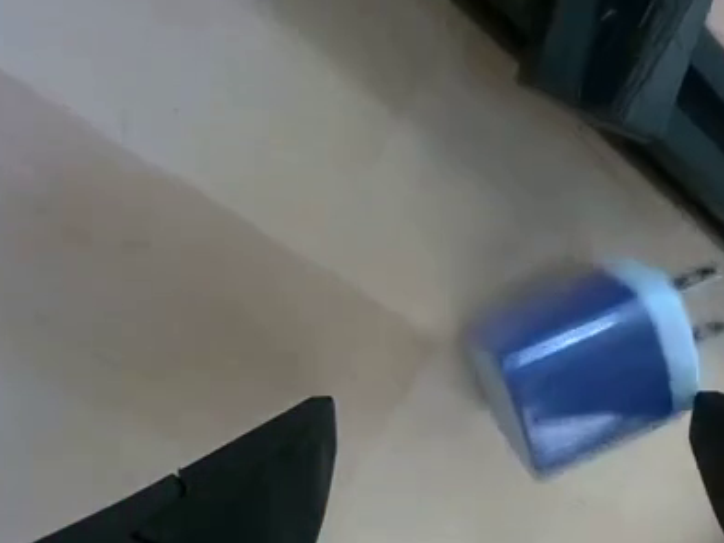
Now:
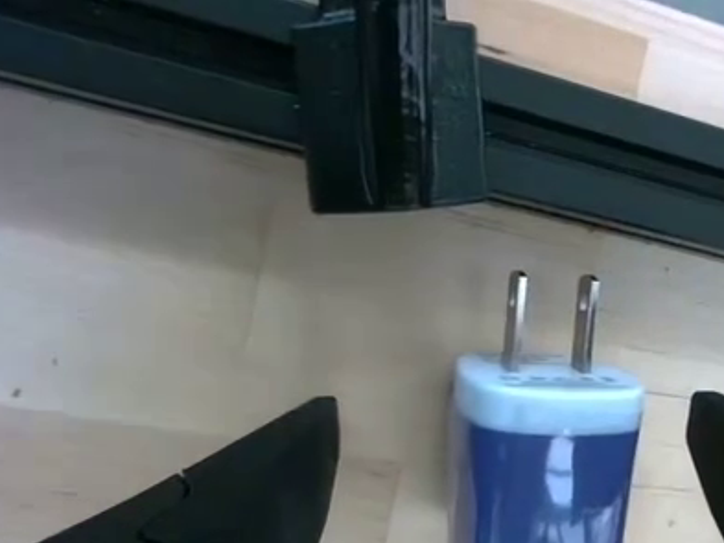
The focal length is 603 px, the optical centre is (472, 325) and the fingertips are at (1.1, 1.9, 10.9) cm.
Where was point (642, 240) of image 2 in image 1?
[711, 235]
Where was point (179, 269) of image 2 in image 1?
[333, 76]
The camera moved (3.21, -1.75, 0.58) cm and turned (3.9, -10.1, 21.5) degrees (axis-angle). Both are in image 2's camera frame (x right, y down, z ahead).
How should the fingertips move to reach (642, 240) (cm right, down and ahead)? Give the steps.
In image 1: (711, 235)
Lens distortion: small
Without the rotation = (711, 235) rotated by (-3.9, 10.1, -21.5) degrees = (790, 162)
Disparity in x = 790 - 642 = 148 px
Pixels from centre = 790 - 472 = 318 px
Depth = (focal length * move right - pixels from centre * move ahead) / disparity = (603 * 3.21 - 318 * 0.58) / 148 = (1935.63 - 184.44) / 148 = 1751.19 / 148 = 11.8 cm
Right of the camera = (x - centre x) * depth / focal length = (642 - 472) * 11.8 / 603 = 3.3 cm
Down from the camera = (y - centre y) * depth / focal length = (240 - 325) * 11.8 / 603 = -1.7 cm
From the fingertips = (right, down, depth) - fingertips = (3.3, -1.7, 11.8) - (1.1, 1.9, 10.9) = (2.2, -3.6, 0.9) cm
Between the fingers? no
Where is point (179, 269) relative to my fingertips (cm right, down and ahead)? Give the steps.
In image 1: (333, 76)
Lens distortion: small
Without the rotation = (333, 76) rotated by (-3.9, 10.1, -21.5) degrees = (372, 174)
Disparity in x = 372 - 179 = 193 px
Pixels from centre = 372 - 472 = -100 px
Depth = (focal length * move right - pixels from centre * move ahead) / disparity = (603 * 3.21 - (-100) * 0.58) / 193 = (1935.63 - (-58)) / 193 = 1993.63 / 193 = 10.3 cm
Right of the camera = (x - centre x) * depth / focal length = (179 - 472) * 10.3 / 603 = -5.0 cm
Down from the camera = (y - centre y) * depth / focal length = (269 - 325) * 10.3 / 603 = -1.0 cm
From the fingertips = (right, down, depth) - fingertips = (-5.0, -1.0, 10.3) - (1.1, 1.9, 10.9) = (-6.1, -2.9, -0.6) cm
Between the fingers? no
